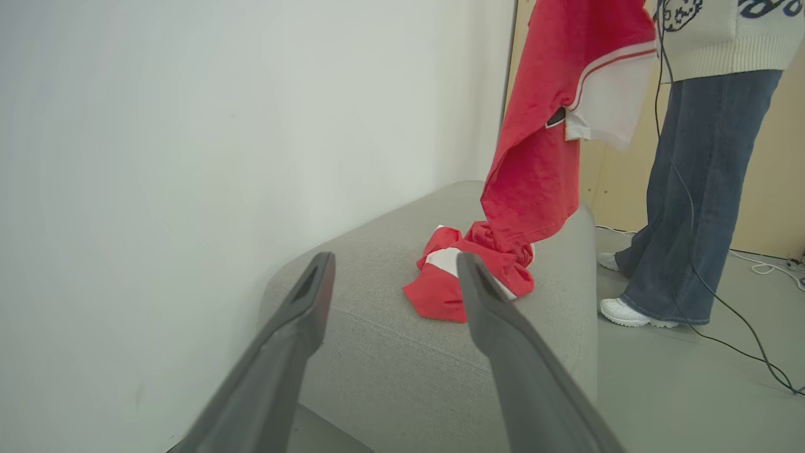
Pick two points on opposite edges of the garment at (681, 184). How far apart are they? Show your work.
Physical span ≈ 23.4 cm
Endpoints: (650, 175), (739, 201)
Span in pixels = √((739 - 650)² + (201 - 175)²) = 93 px
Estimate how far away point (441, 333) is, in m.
0.40
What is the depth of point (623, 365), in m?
0.78
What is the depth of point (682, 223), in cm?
83.1
